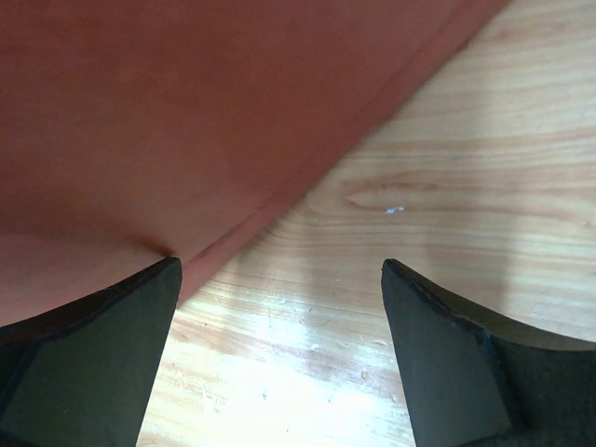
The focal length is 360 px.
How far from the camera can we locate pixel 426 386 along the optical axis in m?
0.10

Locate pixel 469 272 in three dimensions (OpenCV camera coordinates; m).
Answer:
(0.080, 0.024, 0.166)

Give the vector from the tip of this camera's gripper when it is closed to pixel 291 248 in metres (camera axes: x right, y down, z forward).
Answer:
(0.004, -0.004, 0.061)

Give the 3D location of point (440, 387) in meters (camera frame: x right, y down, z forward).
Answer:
(0.037, 0.042, 0.091)

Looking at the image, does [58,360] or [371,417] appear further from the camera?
[371,417]

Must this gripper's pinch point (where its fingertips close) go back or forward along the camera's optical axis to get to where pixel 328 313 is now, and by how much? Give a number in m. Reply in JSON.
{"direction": "forward", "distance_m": 0.044}

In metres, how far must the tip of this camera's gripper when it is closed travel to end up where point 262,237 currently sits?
0.07

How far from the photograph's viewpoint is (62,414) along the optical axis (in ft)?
0.25

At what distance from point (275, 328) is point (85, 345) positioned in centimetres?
13.3

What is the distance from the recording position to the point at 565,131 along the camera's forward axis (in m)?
0.16

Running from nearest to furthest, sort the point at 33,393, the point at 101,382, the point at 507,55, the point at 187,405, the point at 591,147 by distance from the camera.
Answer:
the point at 33,393 → the point at 101,382 → the point at 591,147 → the point at 507,55 → the point at 187,405

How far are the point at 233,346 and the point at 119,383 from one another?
0.12 meters

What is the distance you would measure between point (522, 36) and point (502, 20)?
14 mm

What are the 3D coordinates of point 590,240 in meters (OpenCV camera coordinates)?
(0.122, 0.008, 0.147)

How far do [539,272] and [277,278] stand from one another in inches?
5.10

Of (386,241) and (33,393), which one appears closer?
(33,393)

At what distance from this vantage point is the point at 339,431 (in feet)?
0.59

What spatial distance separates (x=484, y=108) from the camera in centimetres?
17.5

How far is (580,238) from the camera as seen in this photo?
14.9 centimetres

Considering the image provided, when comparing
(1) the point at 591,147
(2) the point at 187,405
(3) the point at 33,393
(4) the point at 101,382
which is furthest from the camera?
(2) the point at 187,405

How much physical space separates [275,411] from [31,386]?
6.13 inches

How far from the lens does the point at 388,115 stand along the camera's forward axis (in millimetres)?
197

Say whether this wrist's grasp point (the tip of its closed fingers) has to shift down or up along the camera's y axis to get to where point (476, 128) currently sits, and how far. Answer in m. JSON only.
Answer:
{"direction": "up", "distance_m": 0.065}

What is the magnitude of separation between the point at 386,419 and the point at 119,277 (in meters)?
0.14

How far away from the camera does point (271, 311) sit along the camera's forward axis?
209 mm

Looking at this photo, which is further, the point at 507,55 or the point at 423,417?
the point at 507,55

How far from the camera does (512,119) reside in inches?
6.63
